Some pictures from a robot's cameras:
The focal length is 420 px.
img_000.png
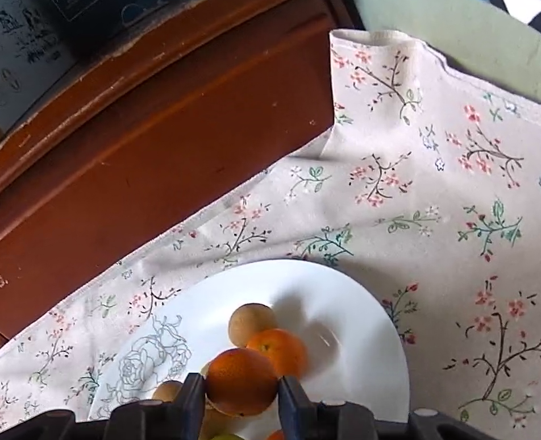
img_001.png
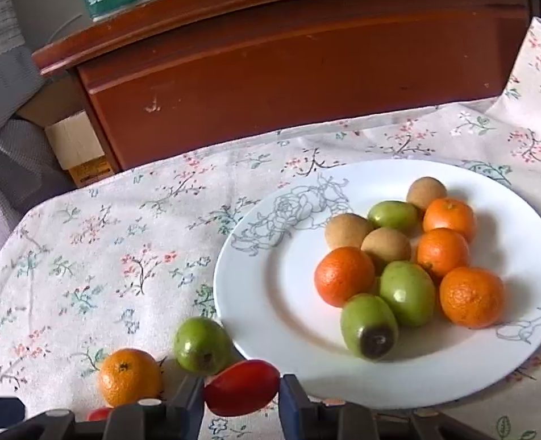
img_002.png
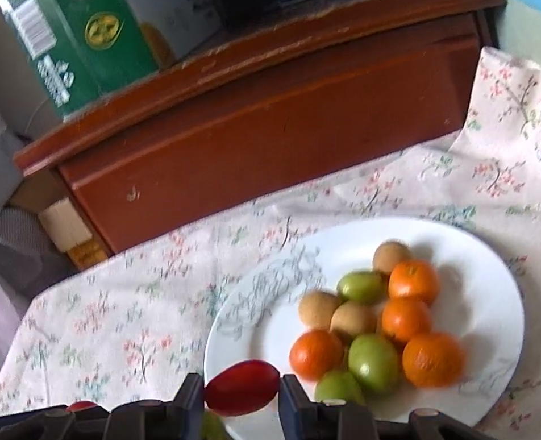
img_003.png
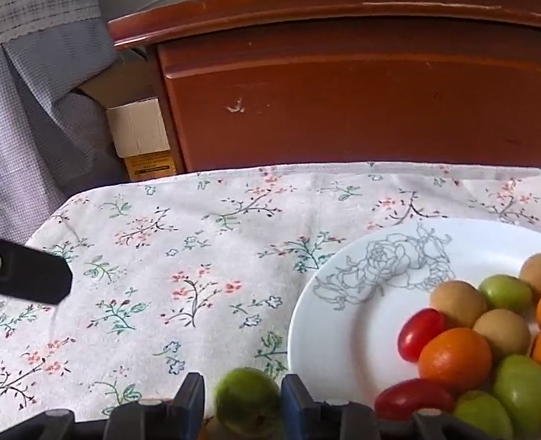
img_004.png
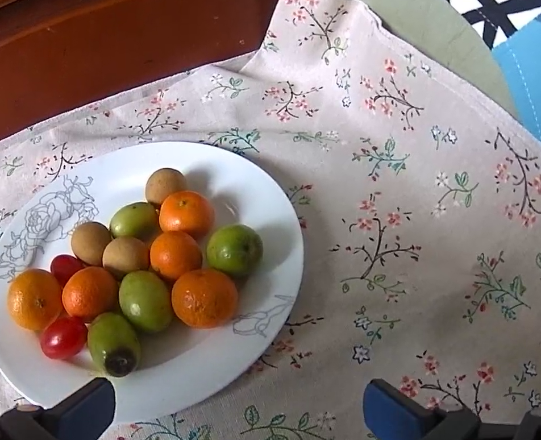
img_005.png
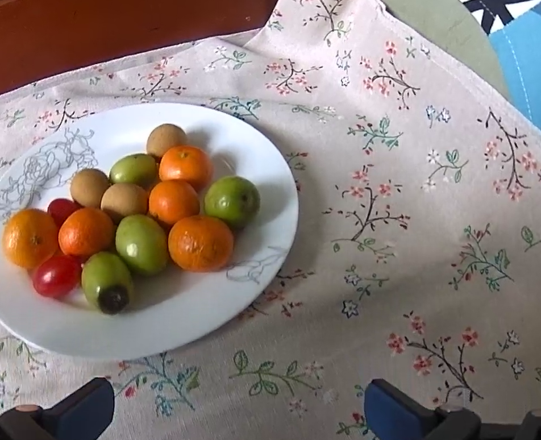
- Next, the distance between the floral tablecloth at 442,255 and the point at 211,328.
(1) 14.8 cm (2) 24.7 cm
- 1
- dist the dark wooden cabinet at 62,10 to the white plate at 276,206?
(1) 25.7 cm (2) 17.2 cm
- 1
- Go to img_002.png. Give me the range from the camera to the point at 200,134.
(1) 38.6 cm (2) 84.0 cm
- 1
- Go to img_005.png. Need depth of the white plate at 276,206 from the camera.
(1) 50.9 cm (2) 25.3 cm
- 2
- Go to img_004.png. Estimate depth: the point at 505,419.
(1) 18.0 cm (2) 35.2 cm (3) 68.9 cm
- 1
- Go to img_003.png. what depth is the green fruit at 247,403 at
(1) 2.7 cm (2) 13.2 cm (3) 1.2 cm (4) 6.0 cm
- 2
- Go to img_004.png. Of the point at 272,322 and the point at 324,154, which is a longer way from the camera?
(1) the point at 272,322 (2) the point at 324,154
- 2
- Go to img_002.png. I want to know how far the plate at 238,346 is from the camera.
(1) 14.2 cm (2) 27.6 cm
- 2
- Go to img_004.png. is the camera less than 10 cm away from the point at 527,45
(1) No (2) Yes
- 1
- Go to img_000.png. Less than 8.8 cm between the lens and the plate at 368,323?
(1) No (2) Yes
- 1
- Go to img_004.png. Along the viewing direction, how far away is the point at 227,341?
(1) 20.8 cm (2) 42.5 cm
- 1
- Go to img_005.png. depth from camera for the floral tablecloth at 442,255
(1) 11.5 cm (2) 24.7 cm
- 2
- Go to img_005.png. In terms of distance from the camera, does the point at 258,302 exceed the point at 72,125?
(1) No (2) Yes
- 1
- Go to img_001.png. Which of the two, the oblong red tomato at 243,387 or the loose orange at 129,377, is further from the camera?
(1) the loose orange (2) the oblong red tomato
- 1
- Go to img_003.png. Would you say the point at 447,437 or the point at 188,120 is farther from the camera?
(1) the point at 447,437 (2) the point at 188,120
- 2
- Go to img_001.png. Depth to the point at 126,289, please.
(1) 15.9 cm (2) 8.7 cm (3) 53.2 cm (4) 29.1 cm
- 4
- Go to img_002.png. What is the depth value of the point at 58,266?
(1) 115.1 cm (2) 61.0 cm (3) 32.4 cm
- 2
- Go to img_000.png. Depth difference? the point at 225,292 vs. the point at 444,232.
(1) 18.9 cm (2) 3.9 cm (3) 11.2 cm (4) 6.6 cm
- 2
